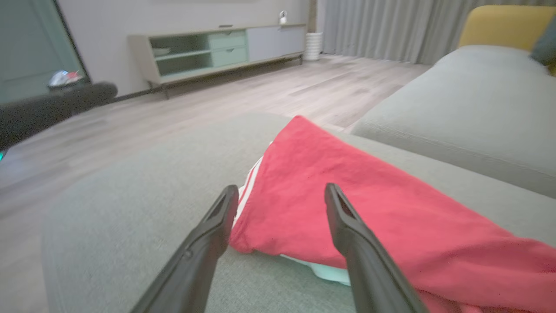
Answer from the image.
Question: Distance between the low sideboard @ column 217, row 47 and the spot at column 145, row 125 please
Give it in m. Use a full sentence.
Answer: Measured in 3D, the distance from the low sideboard @ column 217, row 47 to the spot at column 145, row 125 is 1.08 m.

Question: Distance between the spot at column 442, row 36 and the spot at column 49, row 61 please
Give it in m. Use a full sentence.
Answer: Measured in 3D, the distance from the spot at column 442, row 36 to the spot at column 49, row 61 is 4.12 m.

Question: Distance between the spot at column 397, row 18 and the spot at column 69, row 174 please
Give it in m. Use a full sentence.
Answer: Measured in 3D, the distance from the spot at column 397, row 18 to the spot at column 69, row 174 is 3.87 m.

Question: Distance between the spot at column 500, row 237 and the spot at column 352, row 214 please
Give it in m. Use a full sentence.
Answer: Measured in 3D, the distance from the spot at column 500, row 237 to the spot at column 352, row 214 is 0.16 m.

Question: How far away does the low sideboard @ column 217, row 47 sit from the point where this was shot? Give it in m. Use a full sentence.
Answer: The photo places the low sideboard @ column 217, row 47 at a depth of 2.00 m.

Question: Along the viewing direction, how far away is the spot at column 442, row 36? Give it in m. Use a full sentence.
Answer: In camera coordinates, the spot at column 442, row 36 has a depth of 2.64 m.

